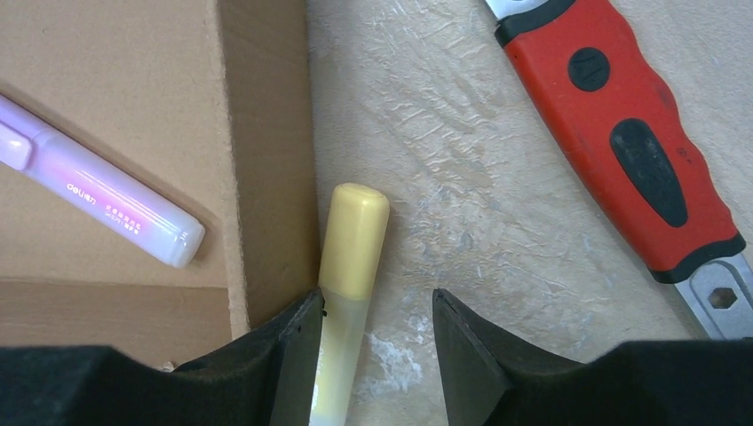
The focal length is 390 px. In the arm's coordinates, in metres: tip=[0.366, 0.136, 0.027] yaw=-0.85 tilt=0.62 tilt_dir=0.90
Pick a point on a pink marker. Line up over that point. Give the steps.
Pink marker: at (40, 151)
Where the gripper would land: (378, 286)
Error right in the picture ~ -0.137 m
Error up in the picture ~ 0.051 m
Picture right, in the arm's axes = (cos(yaw), sin(yaw)) = (cos(-0.85), sin(-0.85)) = (0.660, -0.751)
Picture up, in the arm's axes = (-sin(yaw), cos(yaw)) = (0.751, 0.660)
Move = error right * picture right + error up * picture up = -0.137 * (0.660, -0.751) + 0.051 * (0.751, 0.660) = (-0.052, 0.137) m
New position = tip + move = (0.366, 0.136) + (-0.052, 0.137) = (0.314, 0.273) m
Distance to move = sqrt((-0.052)**2 + 0.137**2) = 0.147 m
Lined up already (within 0.02 m)? 0.147 >= 0.02, so no
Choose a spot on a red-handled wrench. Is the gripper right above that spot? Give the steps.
Red-handled wrench: at (602, 98)
Where the gripper would land: (378, 286)
Error right in the picture ~ 0.074 m
Error up in the picture ~ 0.069 m
Picture right, in the arm's axes = (cos(yaw), sin(yaw)) = (cos(-0.85), sin(-0.85)) = (0.660, -0.751)
Picture up, in the arm's axes = (-sin(yaw), cos(yaw)) = (0.751, 0.660)
Move = error right * picture right + error up * picture up = 0.074 * (0.660, -0.751) + 0.069 * (0.751, 0.660) = (0.101, -0.010) m
New position = tip + move = (0.366, 0.136) + (0.101, -0.010) = (0.467, 0.126) m
Distance to move = sqrt(0.101**2 + (-0.010)**2) = 0.101 m
Lined up (within 0.02 m)? 0.101 >= 0.02, so no
